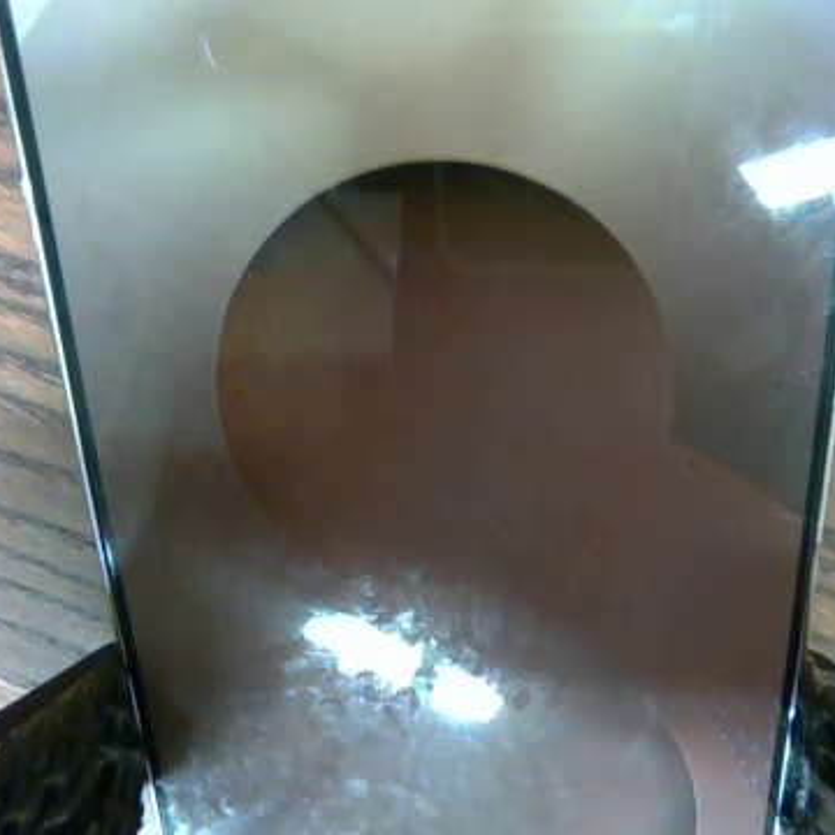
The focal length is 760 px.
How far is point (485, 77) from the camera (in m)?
0.065
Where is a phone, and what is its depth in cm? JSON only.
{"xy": [448, 233], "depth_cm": 7.0}
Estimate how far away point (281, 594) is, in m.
0.083
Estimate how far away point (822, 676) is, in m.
0.083
